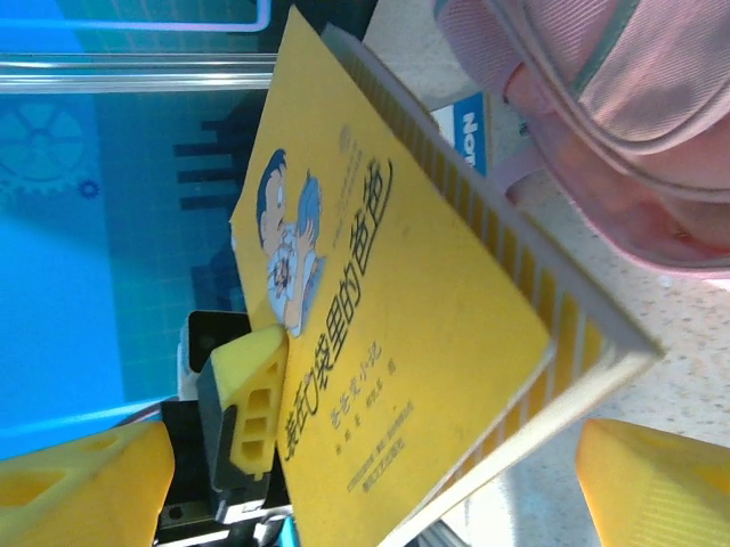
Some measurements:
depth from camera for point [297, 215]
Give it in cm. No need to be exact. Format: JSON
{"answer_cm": 18}

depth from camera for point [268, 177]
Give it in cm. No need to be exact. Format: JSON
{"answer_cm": 22}

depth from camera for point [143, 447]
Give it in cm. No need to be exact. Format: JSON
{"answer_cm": 8}

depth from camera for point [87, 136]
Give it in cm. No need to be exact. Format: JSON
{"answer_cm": 66}

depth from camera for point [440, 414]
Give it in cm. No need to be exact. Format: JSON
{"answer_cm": 10}

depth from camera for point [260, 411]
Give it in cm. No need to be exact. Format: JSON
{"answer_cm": 19}

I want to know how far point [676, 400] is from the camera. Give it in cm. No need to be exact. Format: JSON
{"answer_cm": 24}

